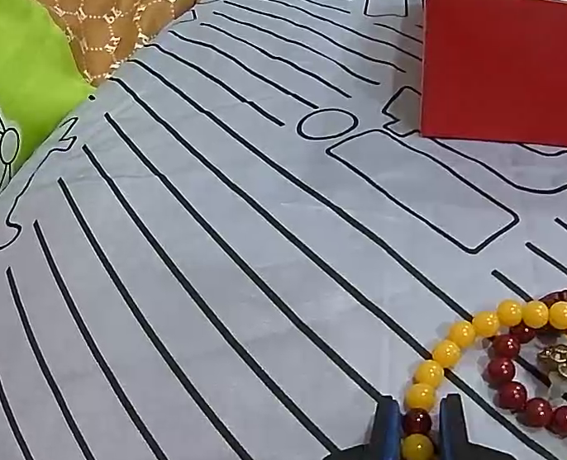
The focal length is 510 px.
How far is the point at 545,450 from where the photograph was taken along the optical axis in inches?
4.16

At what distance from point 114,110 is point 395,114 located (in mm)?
148

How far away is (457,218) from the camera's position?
167mm

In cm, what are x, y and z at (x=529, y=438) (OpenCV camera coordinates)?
(6.0, 5.3, 10.9)

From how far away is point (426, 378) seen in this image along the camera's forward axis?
0.124 meters

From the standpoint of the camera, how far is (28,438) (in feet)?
0.435

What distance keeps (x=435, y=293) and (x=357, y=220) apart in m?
0.040

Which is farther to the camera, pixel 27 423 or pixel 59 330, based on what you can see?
pixel 59 330

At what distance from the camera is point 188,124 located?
0.235 meters

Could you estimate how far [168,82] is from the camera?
0.886ft

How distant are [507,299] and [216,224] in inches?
4.06

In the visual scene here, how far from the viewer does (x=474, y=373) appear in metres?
0.126

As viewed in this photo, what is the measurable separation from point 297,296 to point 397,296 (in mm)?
30

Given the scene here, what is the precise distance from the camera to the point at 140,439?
12.8cm

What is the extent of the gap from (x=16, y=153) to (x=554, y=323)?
0.264m

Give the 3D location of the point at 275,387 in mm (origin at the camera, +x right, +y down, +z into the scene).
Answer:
(-3, 42, 134)

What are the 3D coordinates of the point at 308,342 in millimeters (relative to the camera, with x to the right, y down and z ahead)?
(7, 32, 142)

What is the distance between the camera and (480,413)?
0.386ft

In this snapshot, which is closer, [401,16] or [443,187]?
[443,187]

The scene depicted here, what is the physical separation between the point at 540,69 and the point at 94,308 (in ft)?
0.590

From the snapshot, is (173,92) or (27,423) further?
(173,92)

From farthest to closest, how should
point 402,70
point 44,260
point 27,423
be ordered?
point 402,70 > point 44,260 > point 27,423

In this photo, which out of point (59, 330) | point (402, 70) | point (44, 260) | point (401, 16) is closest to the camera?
point (59, 330)
